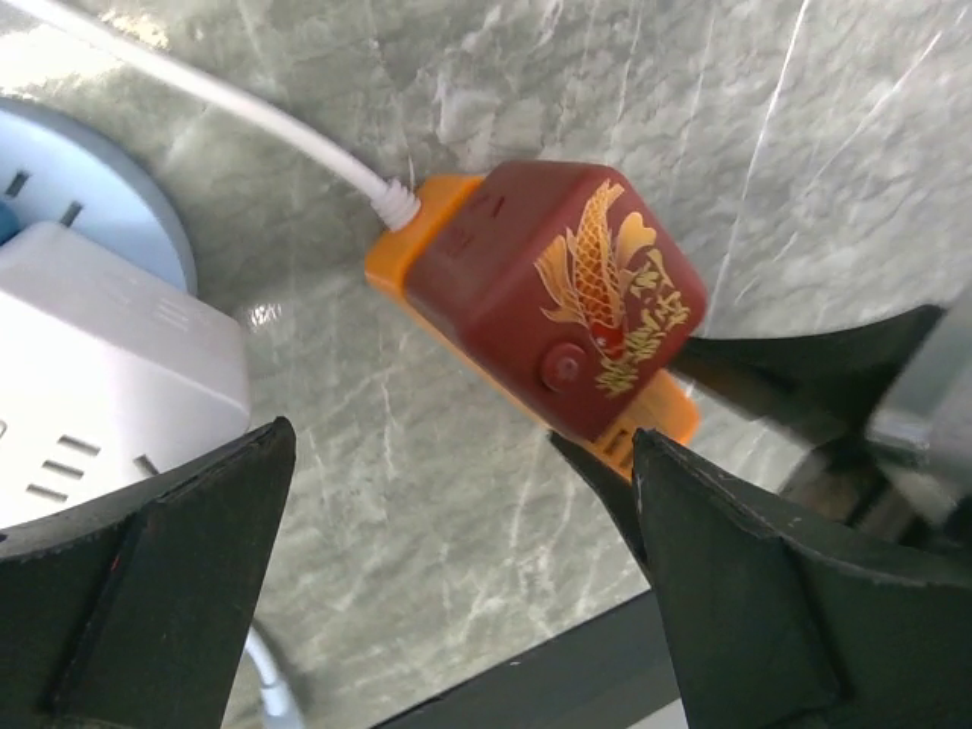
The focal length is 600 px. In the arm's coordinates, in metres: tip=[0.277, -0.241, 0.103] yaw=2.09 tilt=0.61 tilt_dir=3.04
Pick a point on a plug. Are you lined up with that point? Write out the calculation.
Plug: at (538, 266)
Spot straight below the gripper: (379, 327)
Gap right in the image ≈ 0.020 m
Gap up in the image ≈ 0.041 m
Image right, in the arm's axes = (cos(yaw), sin(yaw)) = (cos(2.09), sin(2.09)) = (-0.496, 0.868)
Image up, in the arm's axes = (-sin(yaw), cos(yaw)) = (-0.868, -0.496)
Move = gap right * image right + gap up * image up = 0.020 * (-0.496, 0.868) + 0.041 * (-0.868, -0.496) = (-0.046, -0.003) m
Target = tip + move = (0.277, -0.241) + (-0.046, -0.003) = (0.231, -0.244) m
Distance to move = sqrt((-0.046)^2 + (-0.003)^2) = 0.046 m
Lined up (within 0.02 m)? 0.046 >= 0.02, so no
